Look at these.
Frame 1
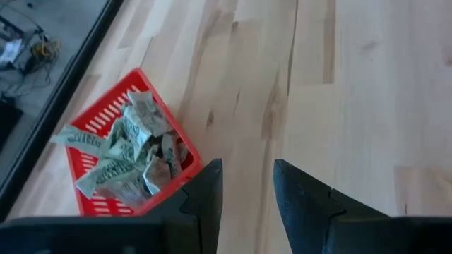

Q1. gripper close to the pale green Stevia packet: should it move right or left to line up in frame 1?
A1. left

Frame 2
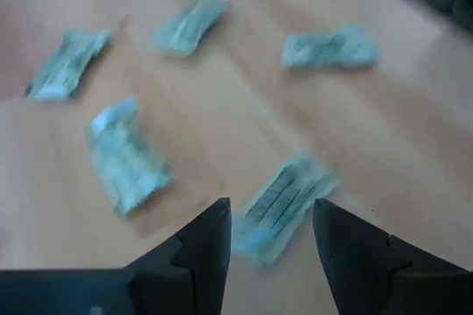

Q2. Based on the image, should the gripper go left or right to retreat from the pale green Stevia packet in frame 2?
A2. right

